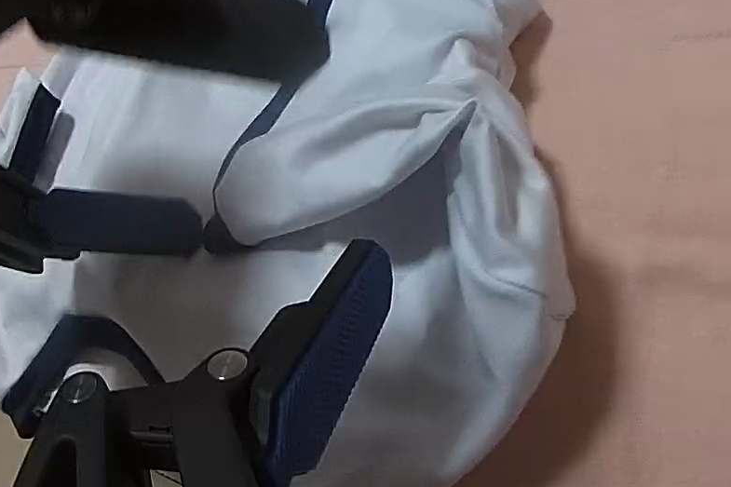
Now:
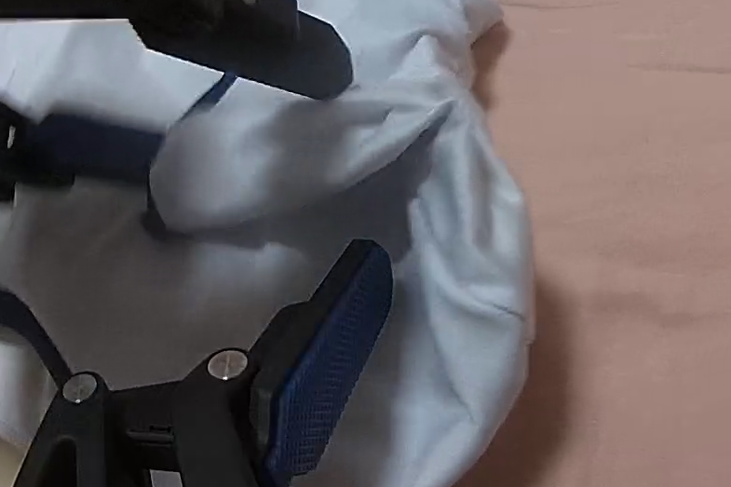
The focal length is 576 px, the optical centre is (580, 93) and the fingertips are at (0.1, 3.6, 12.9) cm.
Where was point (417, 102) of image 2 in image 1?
[446, 103]
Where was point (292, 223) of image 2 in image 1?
[347, 225]
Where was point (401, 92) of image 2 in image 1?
[434, 95]
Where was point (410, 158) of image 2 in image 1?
[445, 156]
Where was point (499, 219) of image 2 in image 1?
[524, 205]
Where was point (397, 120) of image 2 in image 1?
[430, 122]
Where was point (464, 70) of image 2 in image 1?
[503, 66]
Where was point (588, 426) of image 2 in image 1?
[634, 395]
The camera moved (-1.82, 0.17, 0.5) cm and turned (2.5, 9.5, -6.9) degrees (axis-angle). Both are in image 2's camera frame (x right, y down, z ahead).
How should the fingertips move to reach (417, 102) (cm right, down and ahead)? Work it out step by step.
Same point in image 1: (446, 103)
Lens distortion: small
With the camera's turn undone = (446, 103) rotated by (-2.5, -9.5, 6.9) degrees = (338, 106)
Shift in x = 338 − 417 = -79 px
Pixels from centre = 338 − 580 = -242 px
Depth = (focal length × move right − pixels from centre × move ahead) ÷ shift = (576 × (-1.82) − (-242) × 0.5) ÷ (-79) = (-1048.32 − (-121)) ÷ (-79) = -927.32 ÷ (-79) = 11.7 cm
Right of the camera = (x − centre x) × depth ÷ focal length = (417 − 580) × 11.7 ÷ 576 = -3.3 cm
Down from the camera = (y − centre y) × depth ÷ focal length = (102 − 93) × 11.7 ÷ 576 = 0.2 cm
Offset = (right, down, depth) − fingertips = (-3.3, 0.2, 11.7) − (0.1, 3.6, 12.9) = (-3.4, -3.4, -1.2) cm
Would the fingertips close on that exact spot? no
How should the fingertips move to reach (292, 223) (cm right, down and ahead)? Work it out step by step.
Same point in image 1: (347, 225)
Lens distortion: too large to triangulate
Depth ≈ 11.6 cm
Right of the camera ≈ -6.5 cm
Down from the camera ≈ 2.9 cm
Offset = (right, down, depth) − fingertips = (-6.5, 2.9, 11.6) − (0.1, 3.6, 12.9) = (-6.6, -0.7, -1.3) cm
Would the fingertips close on that exact spot? no
